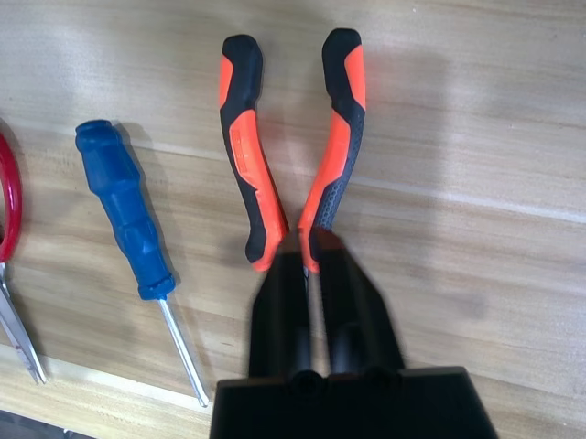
So how far away from us is the spot at (168, 60) in this picture?
15.5 cm from the camera.

camera to the spot at (562, 305) distance pls
About 14.4 cm from the camera.

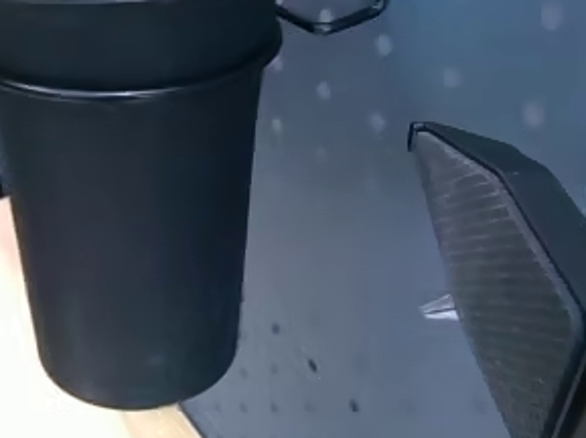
So how far away from us is the spot at (126, 86) in this picture?
19.0 cm from the camera.

camera to the spot at (35, 45) distance pls
About 18.4 cm from the camera.

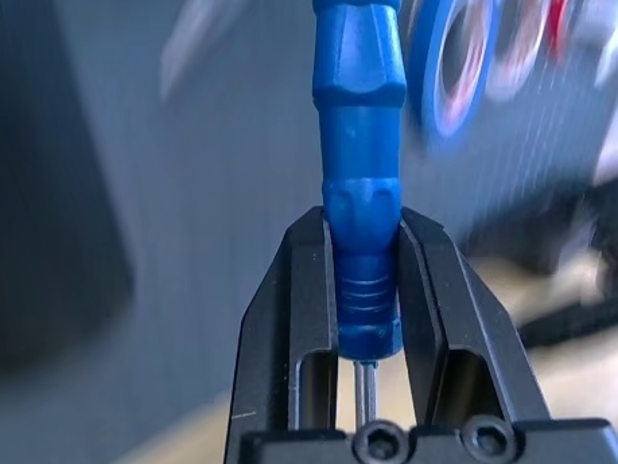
So how far away from us is the small blue-handled screwdriver near (362, 143) in this picture?
11.7 cm from the camera.

camera to the spot at (334, 443) distance pls
About 6.3 cm from the camera.

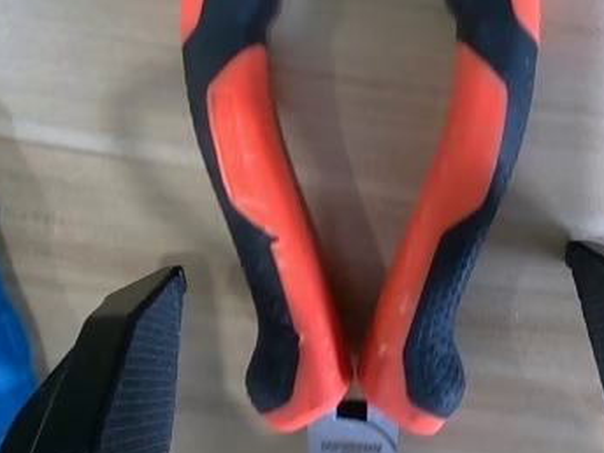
So how far away from us is the spot at (120, 209) in this picture?
13.4 cm from the camera.

camera to the spot at (250, 250) distance pls
About 11.3 cm from the camera.

